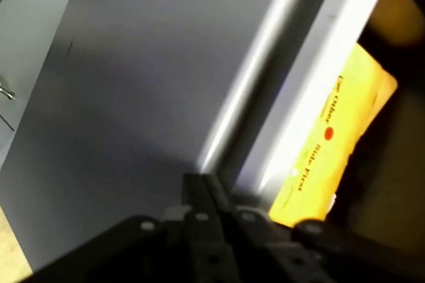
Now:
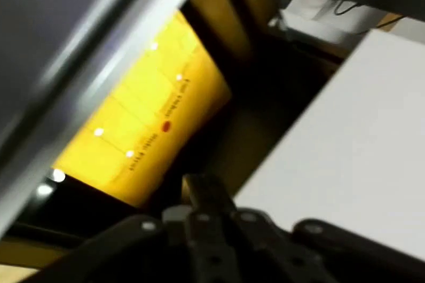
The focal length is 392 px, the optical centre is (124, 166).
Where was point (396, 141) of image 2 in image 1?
out of view
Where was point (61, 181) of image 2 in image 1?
hidden
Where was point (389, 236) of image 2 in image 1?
out of view
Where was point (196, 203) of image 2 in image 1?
on the gripper
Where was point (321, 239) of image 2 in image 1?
on the gripper
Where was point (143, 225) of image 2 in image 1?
on the gripper
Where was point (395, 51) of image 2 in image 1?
out of view
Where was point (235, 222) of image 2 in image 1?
on the gripper
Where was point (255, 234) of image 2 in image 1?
on the gripper
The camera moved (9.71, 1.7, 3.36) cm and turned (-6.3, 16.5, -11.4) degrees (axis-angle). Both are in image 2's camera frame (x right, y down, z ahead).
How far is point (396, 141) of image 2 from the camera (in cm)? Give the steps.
Same point in image 1: out of view, so can't triangulate
Estimated depth ~ 31.1 cm
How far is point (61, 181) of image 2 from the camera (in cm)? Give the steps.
Same point in image 1: hidden, so can't triangulate
Estimated depth ~ 51.9 cm
